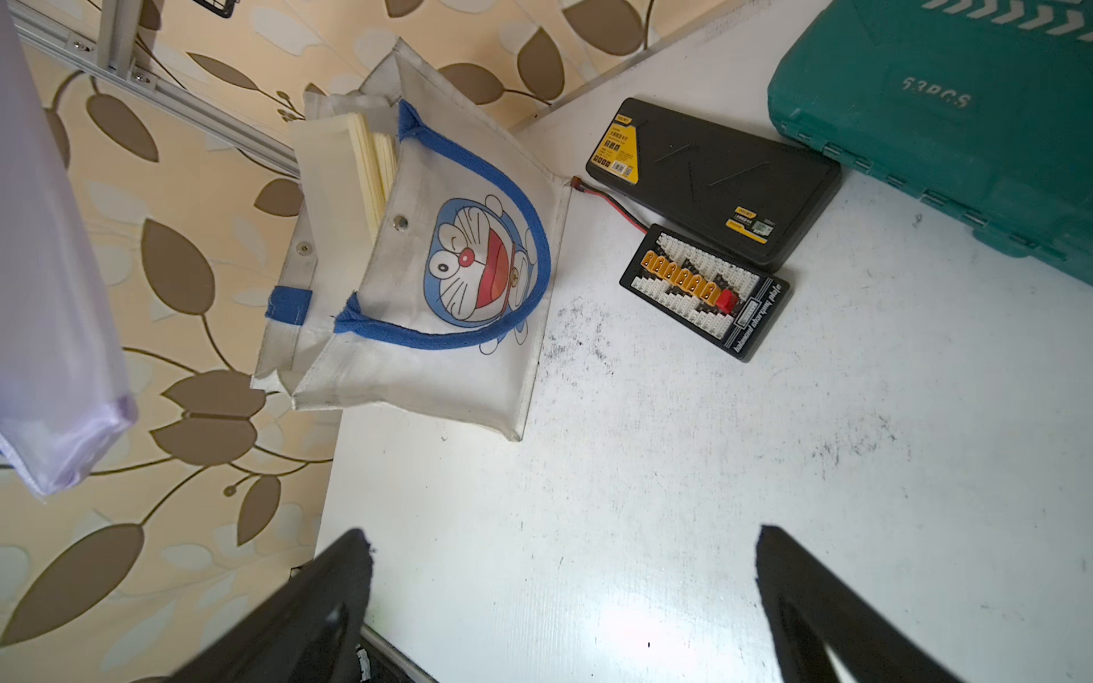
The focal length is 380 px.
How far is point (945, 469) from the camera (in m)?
0.234
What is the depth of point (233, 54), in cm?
56.8
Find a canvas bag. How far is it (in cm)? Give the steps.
Position in the image: (427, 342)
Endpoints: (389, 403), (454, 87)
Apparent size = sqrt((454 - 389)^2 + (403 - 87)^2) = 323 px
Physical size ≈ 28.1 cm
Distance = focal length * physical size / apparent size = 380 * 28.1 / 323 = 33.1 cm
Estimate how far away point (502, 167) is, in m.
0.405
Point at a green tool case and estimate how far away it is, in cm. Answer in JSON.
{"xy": [942, 93], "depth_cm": 23.1}
